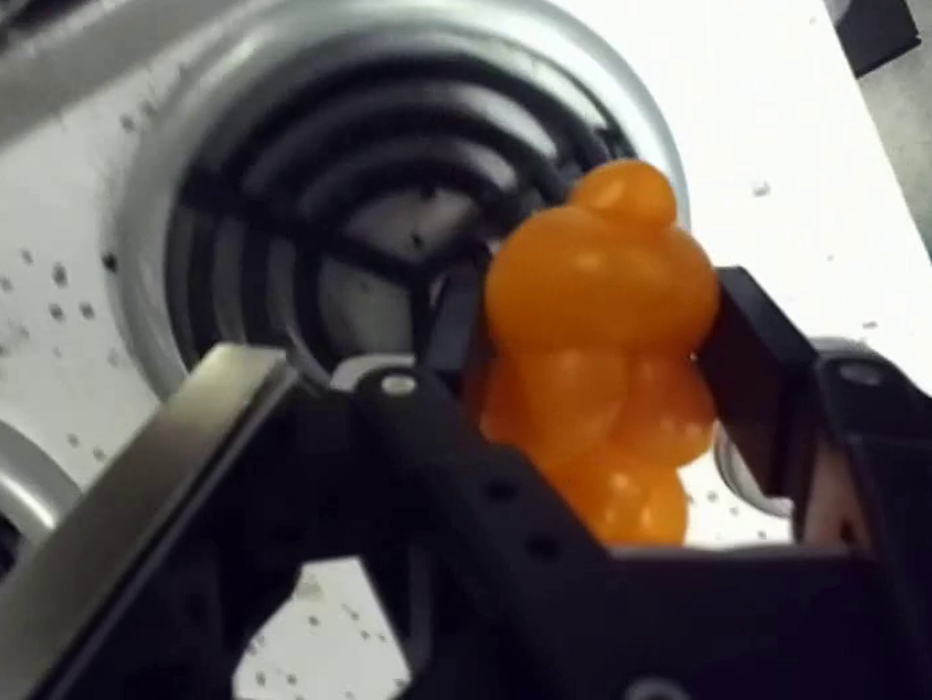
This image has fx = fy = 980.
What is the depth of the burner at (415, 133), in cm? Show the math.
Actual span ≈ 12.4 cm
Edge pixels: (124, 306), (587, 32)
Apparent span = √((587 − 124)² + (306 − 32)²) = 538 px
Distance from the camera = focal length × actual span ÷ apparent span = 980 × 12.4 ÷ 538 = 22.6 cm
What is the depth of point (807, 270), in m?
0.25
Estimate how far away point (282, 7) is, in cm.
21.5
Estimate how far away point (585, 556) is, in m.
0.09
